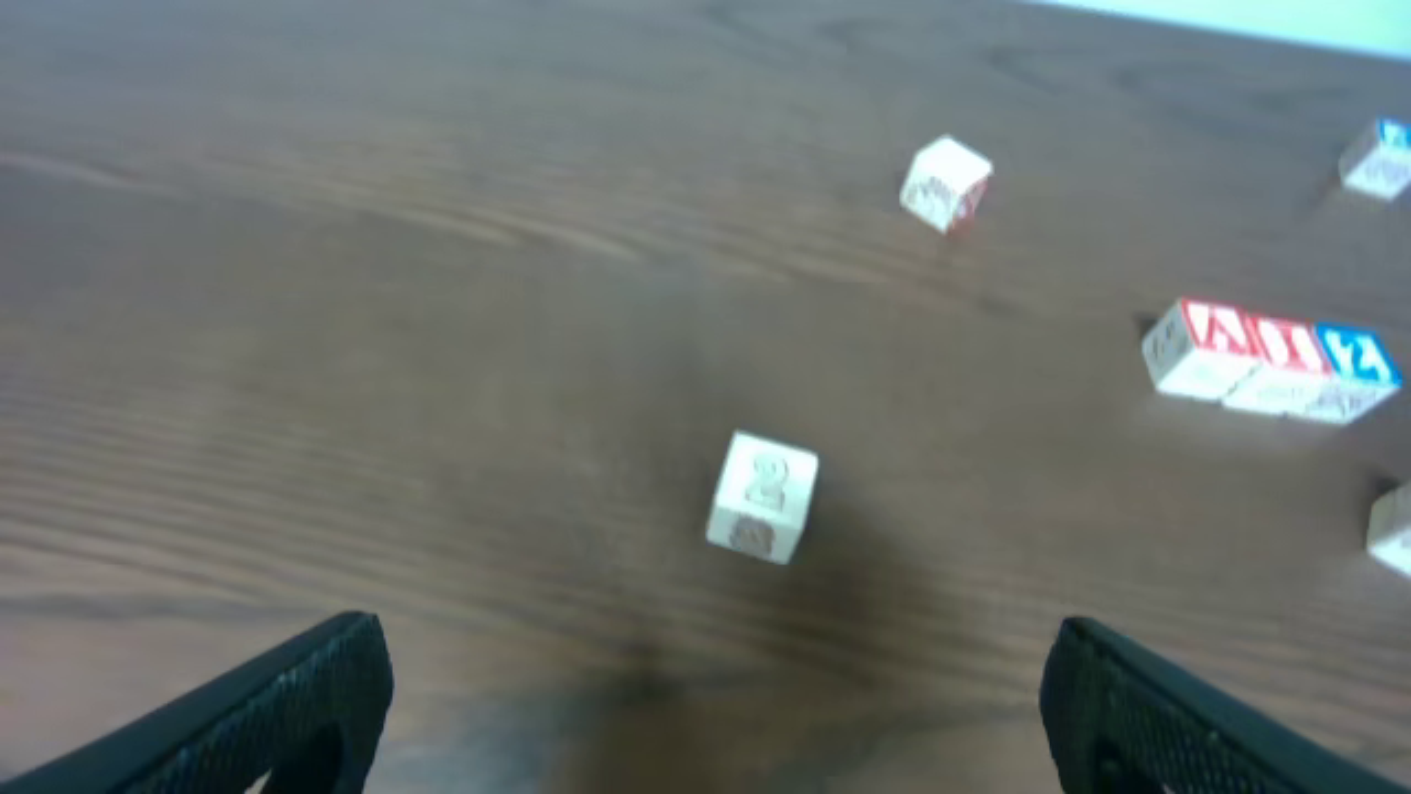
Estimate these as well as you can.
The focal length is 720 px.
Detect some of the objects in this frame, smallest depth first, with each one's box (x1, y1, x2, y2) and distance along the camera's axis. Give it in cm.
white letter cube: [706, 432, 818, 565], 23.6 cm
white letter cube: [1221, 313, 1336, 415], 29.9 cm
white letter cube: [1142, 298, 1261, 401], 29.9 cm
white letter cube: [1290, 324, 1402, 426], 30.1 cm
white letter cube: [900, 137, 992, 234], 35.1 cm

